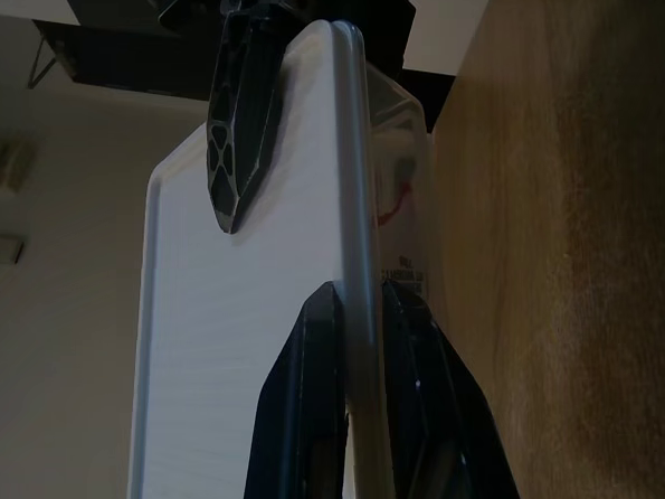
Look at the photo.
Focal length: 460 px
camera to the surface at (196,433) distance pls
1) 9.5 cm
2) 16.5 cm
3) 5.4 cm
2
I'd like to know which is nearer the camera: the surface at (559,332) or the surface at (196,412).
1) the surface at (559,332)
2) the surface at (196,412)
2
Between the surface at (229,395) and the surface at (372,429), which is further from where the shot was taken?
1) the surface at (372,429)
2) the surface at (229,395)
2
